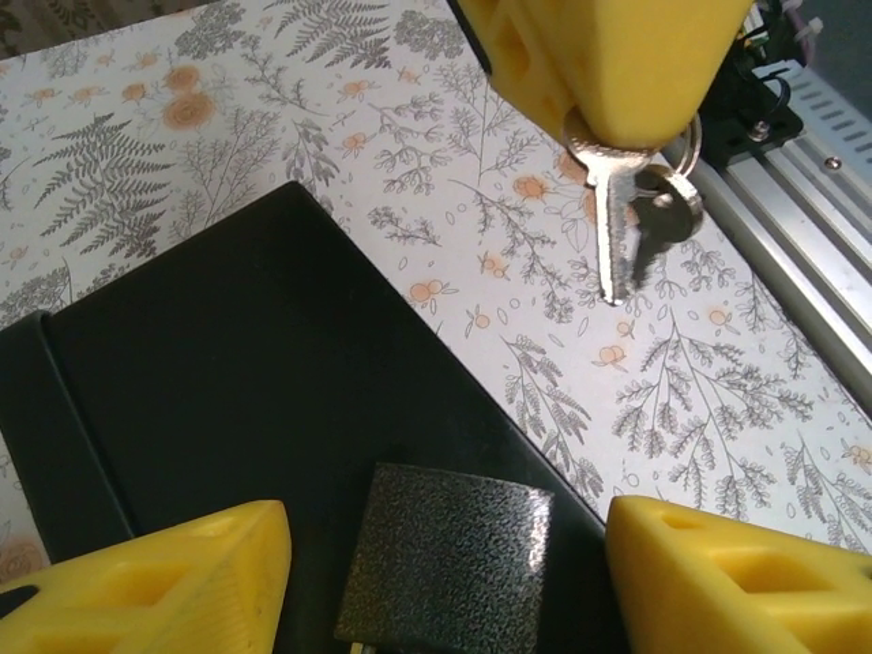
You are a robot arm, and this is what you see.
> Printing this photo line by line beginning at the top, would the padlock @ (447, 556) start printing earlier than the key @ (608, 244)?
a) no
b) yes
a
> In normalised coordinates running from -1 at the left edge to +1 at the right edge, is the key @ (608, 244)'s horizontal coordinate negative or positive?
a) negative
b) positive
b
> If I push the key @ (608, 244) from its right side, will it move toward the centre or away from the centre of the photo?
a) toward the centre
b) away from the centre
a
